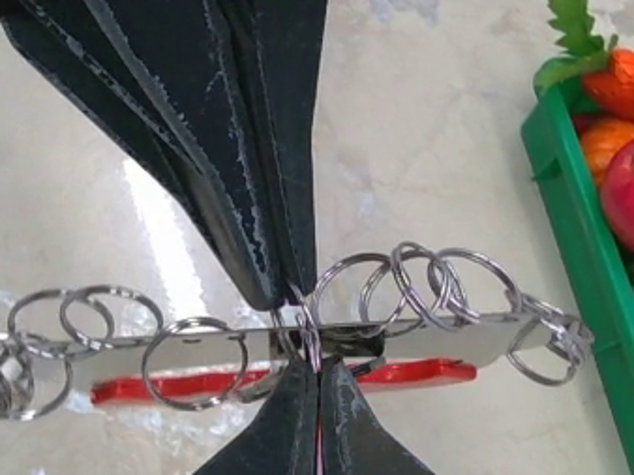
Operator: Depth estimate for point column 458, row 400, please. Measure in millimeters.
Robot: It's roughly 446 mm from the lens.
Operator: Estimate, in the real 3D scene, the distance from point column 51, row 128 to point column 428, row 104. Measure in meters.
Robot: ~0.252 m
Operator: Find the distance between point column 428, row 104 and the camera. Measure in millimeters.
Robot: 527 mm from the camera.
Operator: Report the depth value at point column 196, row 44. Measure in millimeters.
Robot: Maybe 108 mm.
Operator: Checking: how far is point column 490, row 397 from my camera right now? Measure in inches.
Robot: I'd say 17.7 in.
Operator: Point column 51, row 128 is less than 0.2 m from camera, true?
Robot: Nope
